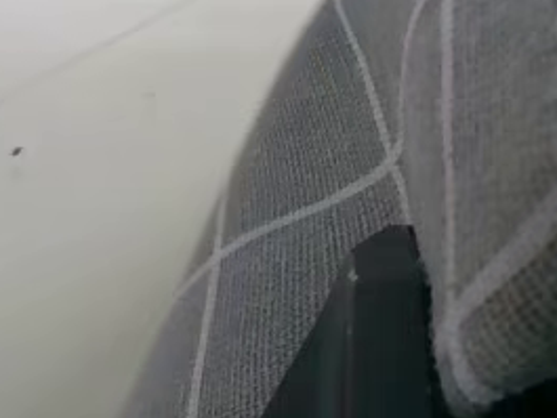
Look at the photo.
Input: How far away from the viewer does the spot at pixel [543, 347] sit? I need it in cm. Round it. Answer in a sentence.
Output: In this image, the depth of the spot at pixel [543, 347] is roughly 6 centimetres.
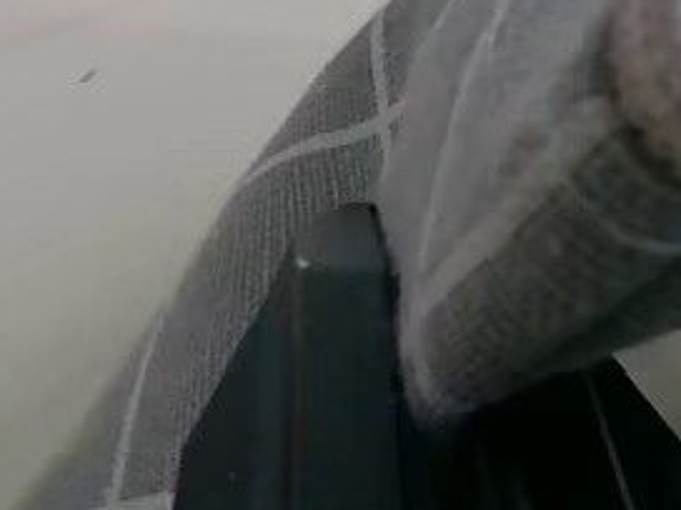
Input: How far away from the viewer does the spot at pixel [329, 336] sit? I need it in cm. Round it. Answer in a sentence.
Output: In this image, the depth of the spot at pixel [329, 336] is roughly 7 centimetres.
